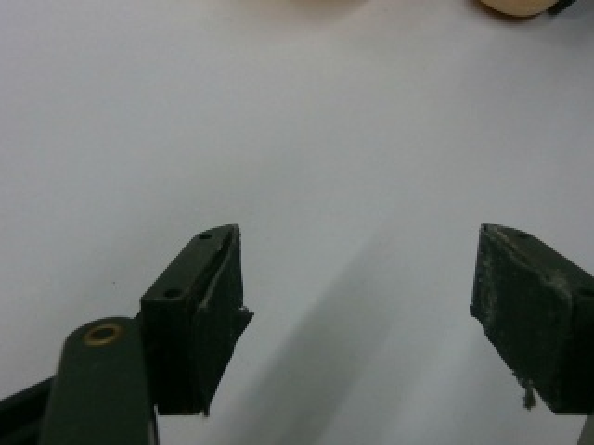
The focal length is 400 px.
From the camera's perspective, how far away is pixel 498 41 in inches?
8.99

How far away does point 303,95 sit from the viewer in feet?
0.664

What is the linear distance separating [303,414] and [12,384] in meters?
0.093

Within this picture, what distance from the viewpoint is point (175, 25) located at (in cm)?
23.2

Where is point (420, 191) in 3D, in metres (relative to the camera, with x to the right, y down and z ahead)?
(0.054, -0.013, 0.171)

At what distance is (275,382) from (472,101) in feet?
0.544

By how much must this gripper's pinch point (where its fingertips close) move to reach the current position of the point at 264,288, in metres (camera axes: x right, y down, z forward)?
(-0.030, 0.018, 0.038)

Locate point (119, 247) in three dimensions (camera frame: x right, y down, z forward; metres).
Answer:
(-0.067, 0.010, 0.158)

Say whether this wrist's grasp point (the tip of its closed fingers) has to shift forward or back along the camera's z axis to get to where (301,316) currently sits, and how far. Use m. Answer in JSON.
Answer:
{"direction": "forward", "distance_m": 0.032}

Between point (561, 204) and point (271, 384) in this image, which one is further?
point (561, 204)

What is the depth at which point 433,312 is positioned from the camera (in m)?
0.143

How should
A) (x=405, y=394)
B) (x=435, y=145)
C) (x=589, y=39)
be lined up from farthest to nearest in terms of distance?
1. (x=589, y=39)
2. (x=435, y=145)
3. (x=405, y=394)

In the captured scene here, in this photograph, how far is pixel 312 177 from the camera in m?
0.176

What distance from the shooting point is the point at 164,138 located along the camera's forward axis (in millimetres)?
188

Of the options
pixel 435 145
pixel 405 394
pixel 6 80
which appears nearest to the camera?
pixel 405 394

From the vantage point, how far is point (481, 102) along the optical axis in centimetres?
20.0

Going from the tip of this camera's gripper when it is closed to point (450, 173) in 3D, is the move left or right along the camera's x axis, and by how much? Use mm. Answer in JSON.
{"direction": "right", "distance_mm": 50}

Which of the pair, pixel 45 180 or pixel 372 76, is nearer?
pixel 45 180

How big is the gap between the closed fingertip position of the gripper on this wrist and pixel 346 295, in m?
0.041

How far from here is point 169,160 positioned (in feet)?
0.593

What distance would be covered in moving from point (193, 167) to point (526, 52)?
198 millimetres

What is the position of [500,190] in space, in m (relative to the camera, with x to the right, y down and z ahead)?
(0.090, -0.014, 0.172)

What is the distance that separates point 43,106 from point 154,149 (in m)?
0.063

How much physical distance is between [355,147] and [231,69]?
81mm

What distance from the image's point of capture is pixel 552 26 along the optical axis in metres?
0.238

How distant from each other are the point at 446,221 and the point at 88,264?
141mm

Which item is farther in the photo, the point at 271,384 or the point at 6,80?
the point at 6,80
